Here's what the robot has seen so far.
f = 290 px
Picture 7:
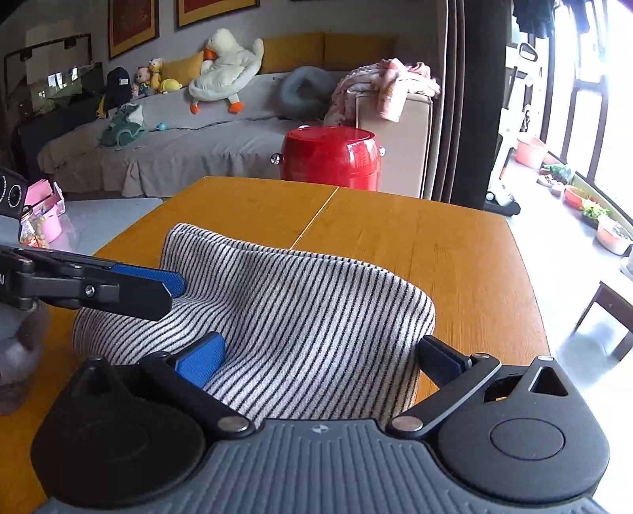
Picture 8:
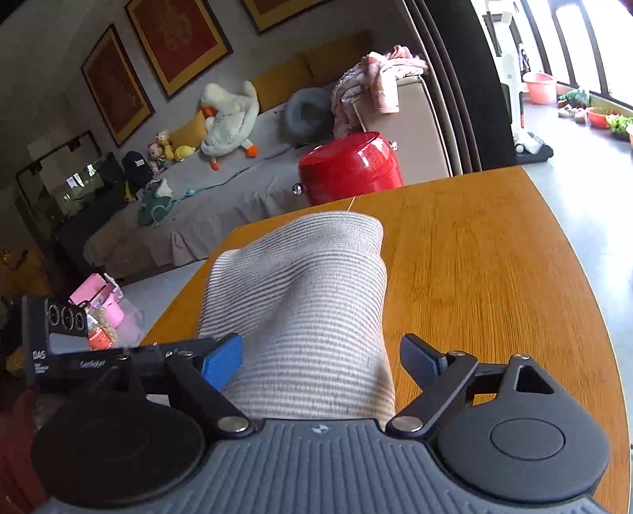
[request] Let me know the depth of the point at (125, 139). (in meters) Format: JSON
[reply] {"estimate_m": 2.135}
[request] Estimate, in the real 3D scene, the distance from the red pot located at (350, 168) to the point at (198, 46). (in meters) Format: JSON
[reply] {"estimate_m": 1.806}
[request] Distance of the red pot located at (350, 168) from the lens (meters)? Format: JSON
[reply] {"estimate_m": 0.641}
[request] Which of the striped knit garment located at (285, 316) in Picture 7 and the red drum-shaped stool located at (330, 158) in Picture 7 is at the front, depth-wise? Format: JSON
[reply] {"estimate": "striped knit garment"}
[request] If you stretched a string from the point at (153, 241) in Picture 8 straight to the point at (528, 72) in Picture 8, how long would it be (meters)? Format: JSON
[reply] {"estimate_m": 4.163}
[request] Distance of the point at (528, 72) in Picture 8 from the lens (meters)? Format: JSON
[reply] {"estimate_m": 2.261}
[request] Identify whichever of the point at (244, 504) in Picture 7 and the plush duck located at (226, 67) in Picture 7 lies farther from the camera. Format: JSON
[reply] {"estimate": "plush duck located at (226, 67) in Picture 7"}
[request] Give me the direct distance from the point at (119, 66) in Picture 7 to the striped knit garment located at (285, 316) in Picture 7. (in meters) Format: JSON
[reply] {"estimate_m": 2.947}
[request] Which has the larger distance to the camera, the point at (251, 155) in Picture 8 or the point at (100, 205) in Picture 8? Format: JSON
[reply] {"estimate": "point at (100, 205) in Picture 8"}
